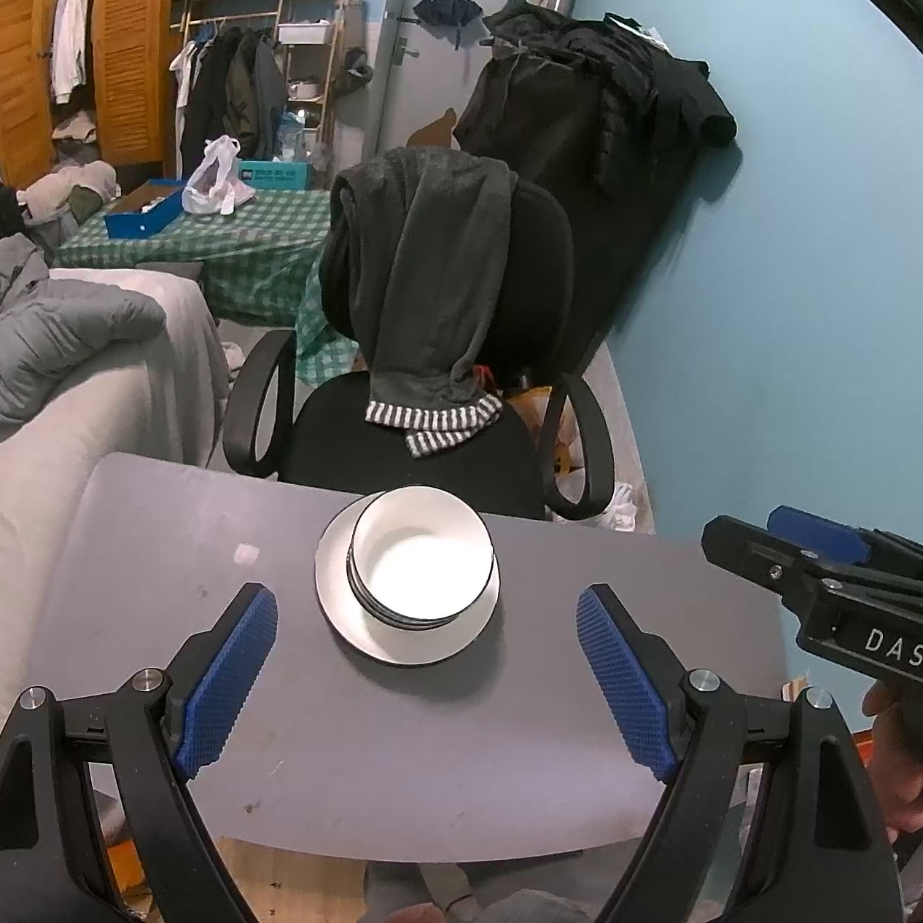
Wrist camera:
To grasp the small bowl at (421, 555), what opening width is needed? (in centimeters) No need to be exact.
I'd say 11 cm.
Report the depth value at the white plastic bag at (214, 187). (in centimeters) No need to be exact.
About 128 cm from the camera.
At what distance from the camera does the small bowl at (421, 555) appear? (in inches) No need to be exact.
Roughly 13 in from the viewpoint.
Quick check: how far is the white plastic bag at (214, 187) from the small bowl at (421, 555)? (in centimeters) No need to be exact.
About 164 cm.
